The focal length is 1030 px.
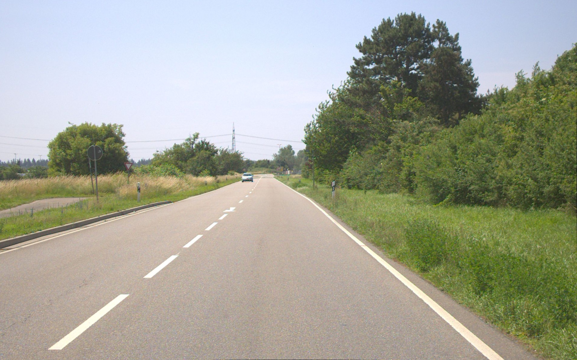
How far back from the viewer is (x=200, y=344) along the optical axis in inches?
360

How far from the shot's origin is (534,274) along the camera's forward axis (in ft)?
34.3

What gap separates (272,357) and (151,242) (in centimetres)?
1386

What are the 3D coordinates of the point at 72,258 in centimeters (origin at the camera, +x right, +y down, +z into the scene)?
(-389, 149, 1866)

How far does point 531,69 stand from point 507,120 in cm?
251

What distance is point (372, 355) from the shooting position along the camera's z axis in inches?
335

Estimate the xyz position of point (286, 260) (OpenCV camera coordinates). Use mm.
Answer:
(1, 1418, 17428)

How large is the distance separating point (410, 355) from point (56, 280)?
768cm

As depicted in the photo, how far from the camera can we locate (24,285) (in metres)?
14.3

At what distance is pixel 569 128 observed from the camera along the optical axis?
85.5 feet

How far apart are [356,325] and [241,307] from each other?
1.78 metres

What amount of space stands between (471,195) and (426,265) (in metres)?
22.1

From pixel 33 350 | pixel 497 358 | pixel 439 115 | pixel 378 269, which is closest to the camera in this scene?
pixel 497 358

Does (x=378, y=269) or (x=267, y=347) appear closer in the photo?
(x=267, y=347)

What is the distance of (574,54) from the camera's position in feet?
108

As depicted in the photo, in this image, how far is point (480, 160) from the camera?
3122 centimetres

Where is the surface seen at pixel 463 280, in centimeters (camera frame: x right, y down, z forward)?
(225, 132, 1311)

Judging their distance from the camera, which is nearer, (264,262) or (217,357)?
(217,357)

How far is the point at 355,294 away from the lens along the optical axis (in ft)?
41.2

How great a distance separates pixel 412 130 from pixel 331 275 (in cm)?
4967

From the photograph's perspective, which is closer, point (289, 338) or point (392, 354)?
point (392, 354)

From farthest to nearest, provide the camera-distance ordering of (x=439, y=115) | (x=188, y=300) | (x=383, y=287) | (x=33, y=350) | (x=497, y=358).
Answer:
(x=439, y=115) > (x=383, y=287) > (x=188, y=300) > (x=33, y=350) > (x=497, y=358)

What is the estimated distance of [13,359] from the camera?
8.40 metres
